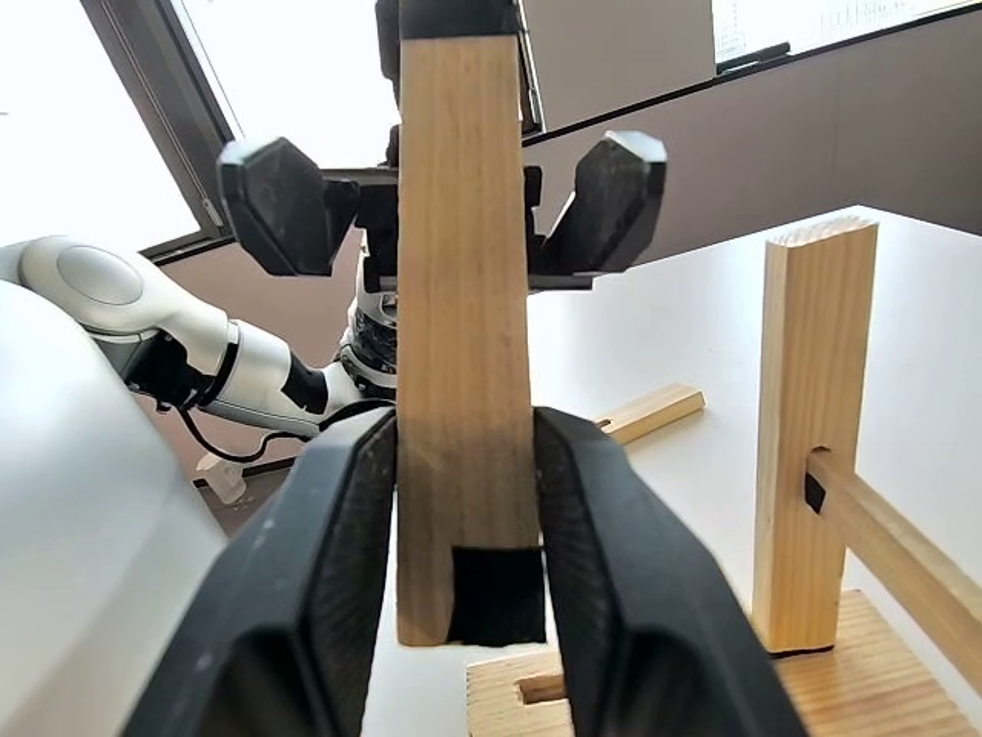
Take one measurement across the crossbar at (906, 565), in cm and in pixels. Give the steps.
True span ≈ 2.5 cm
Edge pixels: (883, 586), (932, 542)
Apparent span = √((932 − 883)² + (586 − 542)²) = 66 px
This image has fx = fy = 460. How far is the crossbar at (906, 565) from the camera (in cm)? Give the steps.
Distance from the camera = focal length × true span ÷ apparent span = 460 × 2.5 ÷ 66 = 17.4 cm
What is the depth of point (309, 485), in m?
0.068
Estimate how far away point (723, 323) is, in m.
0.585
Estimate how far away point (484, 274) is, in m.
0.103
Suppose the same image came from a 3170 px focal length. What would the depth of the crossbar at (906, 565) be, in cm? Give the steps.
Distance from the camera = focal length × true span ÷ apparent span = 3170 × 2.5 ÷ 66 = 120.1 cm
